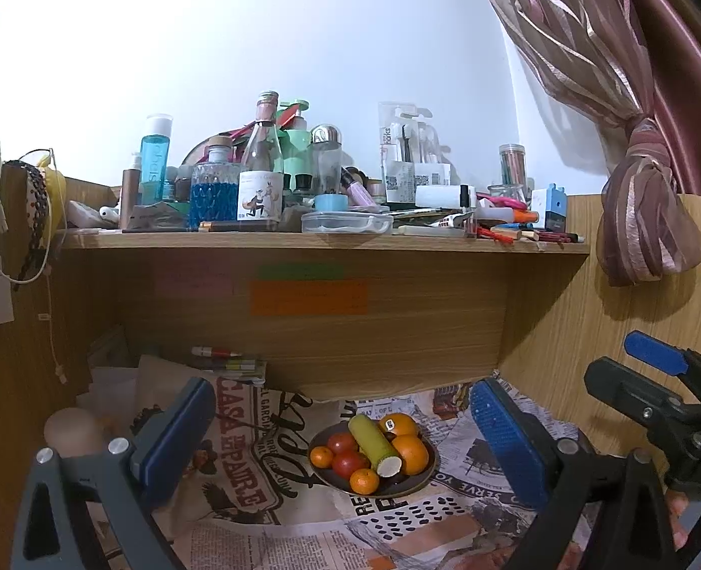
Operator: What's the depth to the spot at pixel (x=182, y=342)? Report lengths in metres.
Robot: I'd say 0.484 metres.
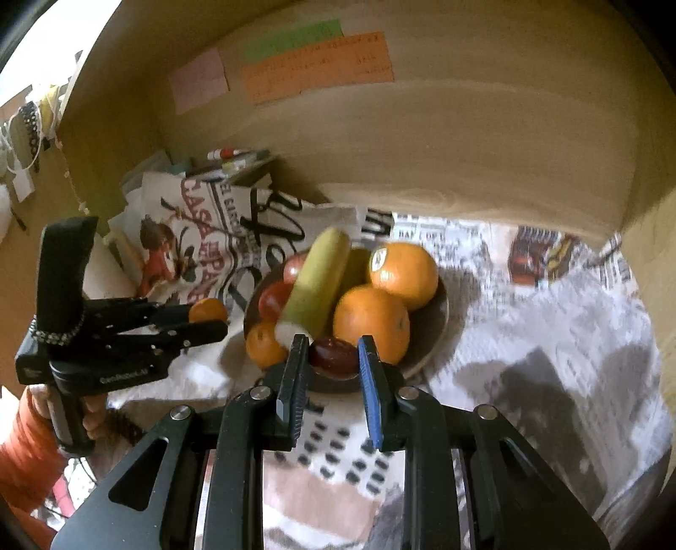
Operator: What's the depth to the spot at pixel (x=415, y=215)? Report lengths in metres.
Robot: I'd say 0.323 metres.
